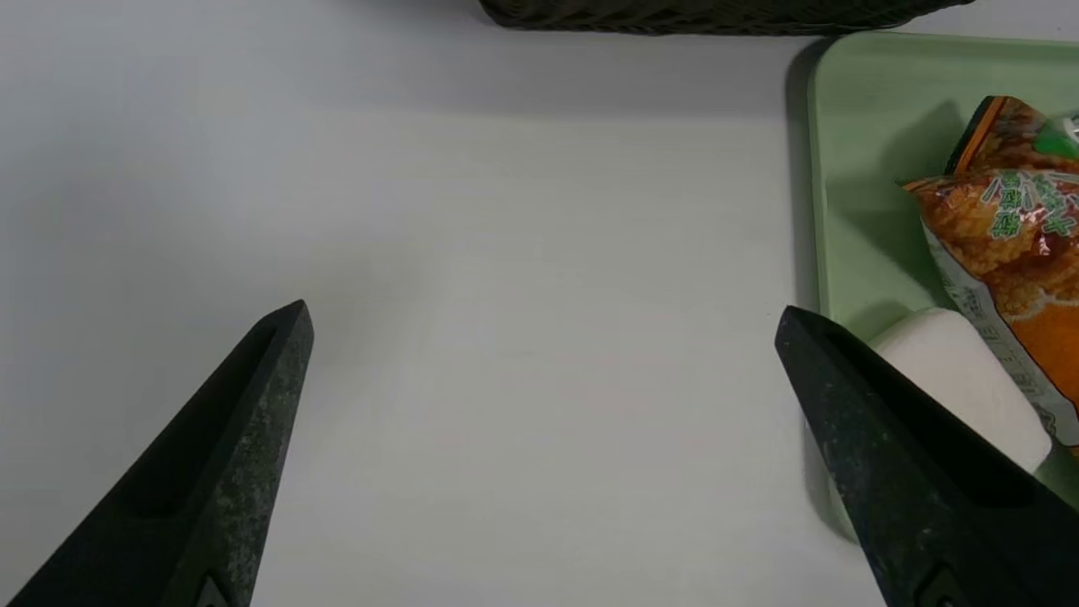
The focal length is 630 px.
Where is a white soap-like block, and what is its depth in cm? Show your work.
Location: (933, 345)
Edge pixels: (903, 320), (1050, 444)
Span in pixels = √((1050 - 903)² + (444 - 320)²) = 192 px
True span ≈ 8.5 cm
Distance = focal length × true span / span in pixels = 630 × 8.5 / 192 = 27.9 cm
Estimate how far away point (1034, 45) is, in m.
0.333
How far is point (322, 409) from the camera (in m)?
0.291
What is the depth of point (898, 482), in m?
0.086
